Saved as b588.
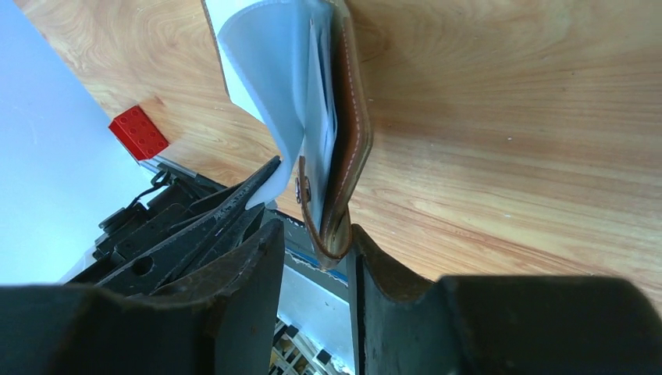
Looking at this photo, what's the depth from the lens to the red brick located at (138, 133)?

I'd say 427 mm.

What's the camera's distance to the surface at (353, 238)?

119 mm from the camera.

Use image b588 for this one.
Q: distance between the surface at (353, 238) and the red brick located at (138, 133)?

The distance is about 407 mm.

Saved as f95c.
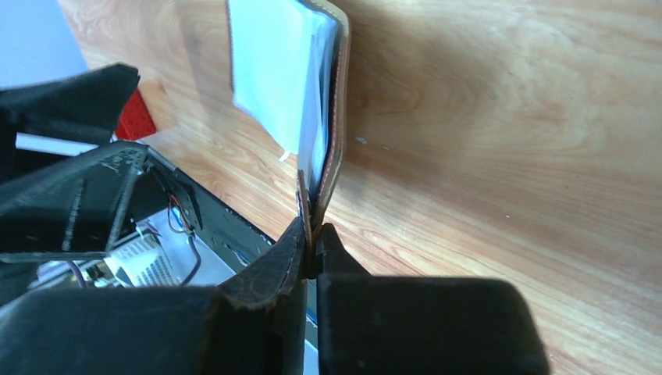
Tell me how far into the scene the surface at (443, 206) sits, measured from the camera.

It's about 154 mm away.

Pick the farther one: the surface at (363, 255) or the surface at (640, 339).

The farther one is the surface at (363, 255).

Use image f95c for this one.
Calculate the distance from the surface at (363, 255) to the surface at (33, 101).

It comes to 227 mm.

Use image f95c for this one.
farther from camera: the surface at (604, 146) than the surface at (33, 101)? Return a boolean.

False

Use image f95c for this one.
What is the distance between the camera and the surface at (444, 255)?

The camera is 166 mm from the surface at (444, 255).

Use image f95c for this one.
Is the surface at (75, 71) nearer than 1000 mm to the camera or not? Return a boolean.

True

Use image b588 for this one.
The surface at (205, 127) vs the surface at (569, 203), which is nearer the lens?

The surface at (569, 203) is nearer.

